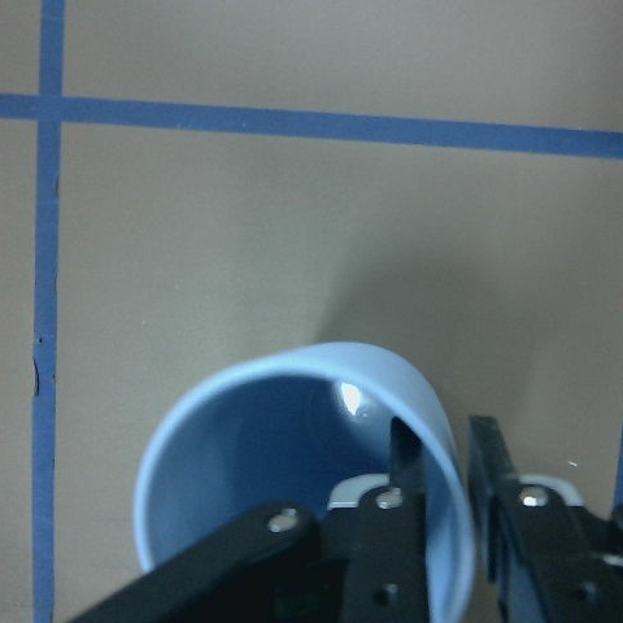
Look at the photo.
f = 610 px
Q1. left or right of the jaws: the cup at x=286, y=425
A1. left

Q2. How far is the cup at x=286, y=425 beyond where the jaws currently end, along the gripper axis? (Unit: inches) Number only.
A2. 2.2

